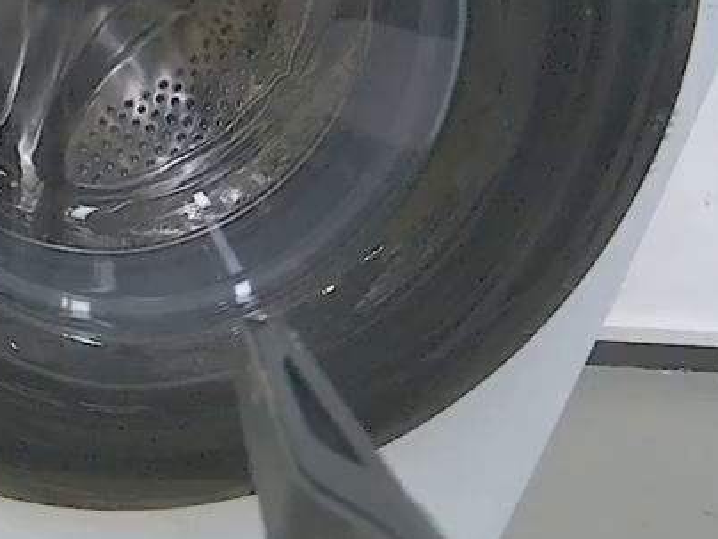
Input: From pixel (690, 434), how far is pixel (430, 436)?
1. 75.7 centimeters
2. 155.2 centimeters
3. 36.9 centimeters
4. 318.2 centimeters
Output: 1
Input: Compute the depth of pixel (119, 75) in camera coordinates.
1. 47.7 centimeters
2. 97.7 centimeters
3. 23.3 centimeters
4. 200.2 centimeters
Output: 1
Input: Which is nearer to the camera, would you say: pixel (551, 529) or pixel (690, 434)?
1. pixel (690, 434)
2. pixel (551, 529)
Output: 2
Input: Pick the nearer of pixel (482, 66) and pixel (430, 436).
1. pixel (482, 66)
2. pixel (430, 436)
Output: 1
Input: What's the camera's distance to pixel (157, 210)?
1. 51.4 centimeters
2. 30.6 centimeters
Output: 1
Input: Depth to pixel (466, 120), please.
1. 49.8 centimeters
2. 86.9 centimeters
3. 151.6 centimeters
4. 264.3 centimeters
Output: 1
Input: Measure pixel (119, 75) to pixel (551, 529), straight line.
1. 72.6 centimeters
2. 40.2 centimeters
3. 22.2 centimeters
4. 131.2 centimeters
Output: 1
